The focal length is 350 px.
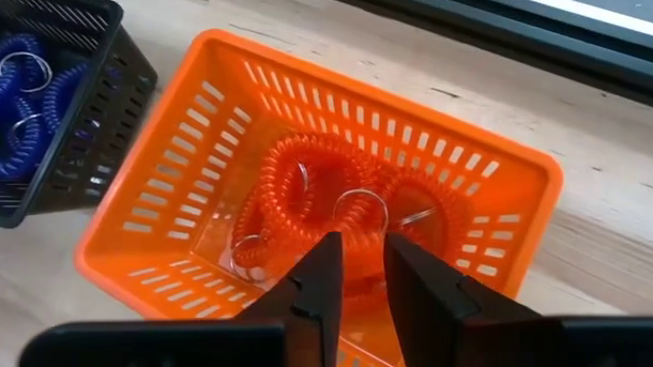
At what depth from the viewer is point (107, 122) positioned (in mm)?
185

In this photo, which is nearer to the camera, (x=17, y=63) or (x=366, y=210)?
(x=366, y=210)

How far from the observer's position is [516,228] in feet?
0.43

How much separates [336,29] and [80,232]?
0.636 ft

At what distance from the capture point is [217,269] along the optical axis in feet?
0.61

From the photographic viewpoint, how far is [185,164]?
16.9cm

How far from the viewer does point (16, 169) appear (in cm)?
19.7

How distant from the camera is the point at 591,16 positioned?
18.7cm

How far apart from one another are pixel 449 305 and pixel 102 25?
0.21 metres

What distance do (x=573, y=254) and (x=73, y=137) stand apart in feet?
0.81

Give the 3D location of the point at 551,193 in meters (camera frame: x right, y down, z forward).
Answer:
(0.081, 0.003, 0.123)

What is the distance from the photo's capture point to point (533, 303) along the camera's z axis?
16.1 cm

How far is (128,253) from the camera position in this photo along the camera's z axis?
15.7cm

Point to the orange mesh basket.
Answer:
(179, 176)

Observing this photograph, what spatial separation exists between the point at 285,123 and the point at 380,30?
3.11 inches

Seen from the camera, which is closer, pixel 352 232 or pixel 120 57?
pixel 352 232

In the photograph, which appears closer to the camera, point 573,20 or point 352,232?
point 352,232

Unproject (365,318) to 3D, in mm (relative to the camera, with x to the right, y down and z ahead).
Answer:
(19, 66, 167)
